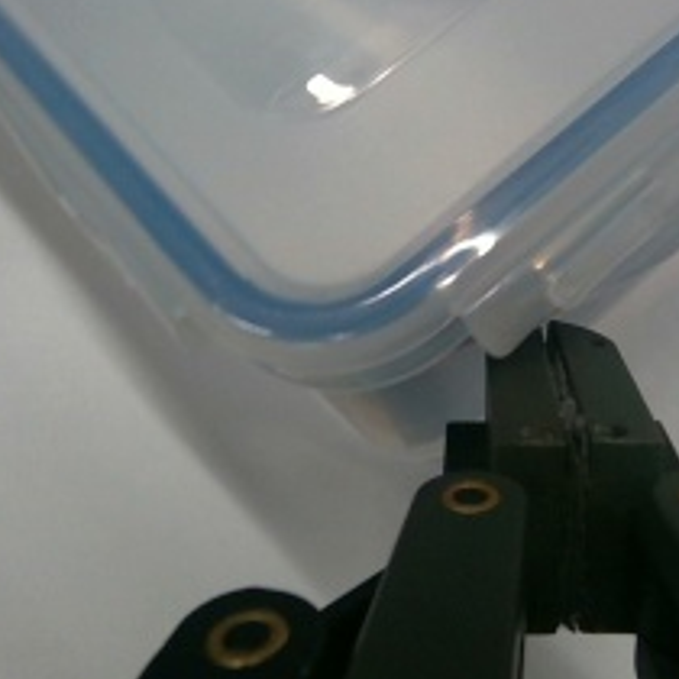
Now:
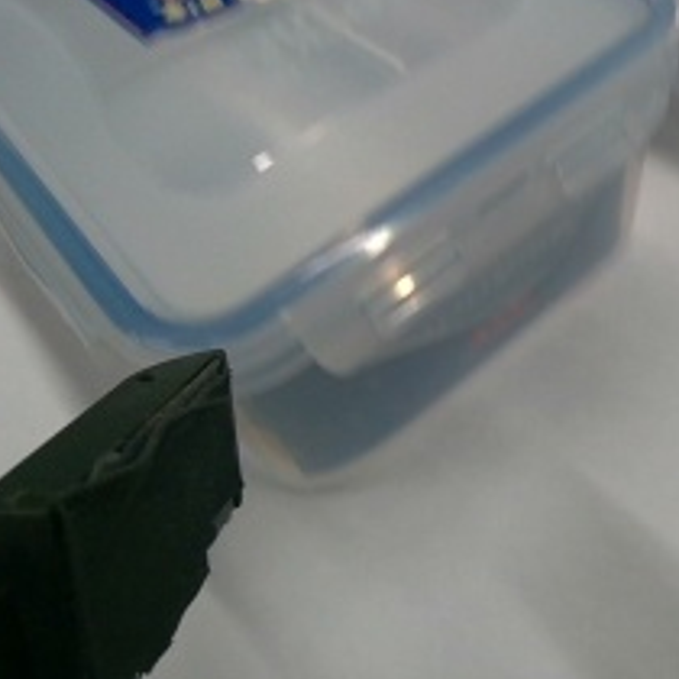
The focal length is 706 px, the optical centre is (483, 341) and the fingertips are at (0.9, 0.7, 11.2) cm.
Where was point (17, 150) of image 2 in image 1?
[42, 57]
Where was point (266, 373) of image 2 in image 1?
[409, 361]
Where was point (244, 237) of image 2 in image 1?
[357, 178]
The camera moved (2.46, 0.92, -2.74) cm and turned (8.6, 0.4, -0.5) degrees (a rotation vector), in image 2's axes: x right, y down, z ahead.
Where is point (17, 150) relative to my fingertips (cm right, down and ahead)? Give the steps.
In image 1: (42, 57)
Lens distortion: small
Corrected for the turn = (42, 57) rotated by (-8.6, -0.4, 0.5) degrees = (58, 169)
Shift in x = 58 - 17 = 41 px
Pixels from centre = 58 - 483 = -425 px
Depth = (focal length × move right - pixels from centre × move ahead) / shift = (706 × 2.46 - (-425) × (-2.74)) / 41 = (1736.76 - 1164.5) / 41 = 572.26 / 41 = 14.0 cm
Right of the camera = (x - centre x) × depth / focal length = (17 - 483) × 14.0 / 706 = -9.2 cm
Down from the camera = (y - centre y) × depth / focal length = (150 - 341) × 14.0 / 706 = -3.8 cm
Offset = (right, down, depth) - fingertips = (-9.2, -3.8, 14.0) - (0.9, 0.7, 11.2) = (-10.1, -4.5, 2.8) cm
Between the fingers? no
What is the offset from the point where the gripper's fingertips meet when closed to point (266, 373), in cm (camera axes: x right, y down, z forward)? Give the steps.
In image 1: (409, 361)
Lens distortion: small
Corrected for the turn = (409, 361) rotated by (-8.6, -0.4, 0.5) degrees = (402, 468)
Shift in x = 402 - 266 = 136 px
Pixels from centre = 402 - 483 = -81 px
Depth = (focal length × move right - pixels from centre × move ahead) / shift = (706 × 2.46 - (-81) × (-2.74)) / 136 = (1736.76 - 221.94) / 136 = 1514.82 / 136 = 11.1 cm
Right of the camera = (x - centre x) × depth / focal length = (266 - 483) × 11.1 / 706 = -3.4 cm
Down from the camera = (y - centre y) × depth / focal length = (373 - 341) × 11.1 / 706 = 0.5 cm
Offset = (right, down, depth) - fingertips = (-3.4, 0.5, 11.1) - (0.9, 0.7, 11.2) = (-4.3, -0.2, -0.1) cm
Between the fingers? maybe
